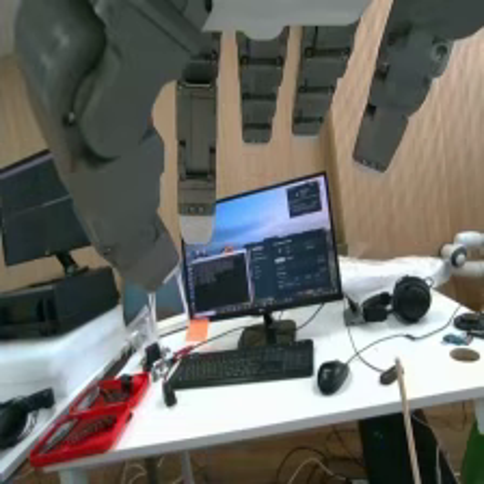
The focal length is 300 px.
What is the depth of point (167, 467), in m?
1.706
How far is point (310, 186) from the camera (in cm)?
99.0
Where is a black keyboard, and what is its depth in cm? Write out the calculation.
Pixel: (294, 359)
Edge pixels: (177, 373), (312, 358)
Apparent span = sqrt((312 - 177)^2 + (373 - 358)^2) = 136 px
Real span ≈ 41.9 cm
Depth = focal length * real span / apparent span = 300 * 41.9 / 136 = 92.4 cm
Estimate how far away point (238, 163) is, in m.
2.723
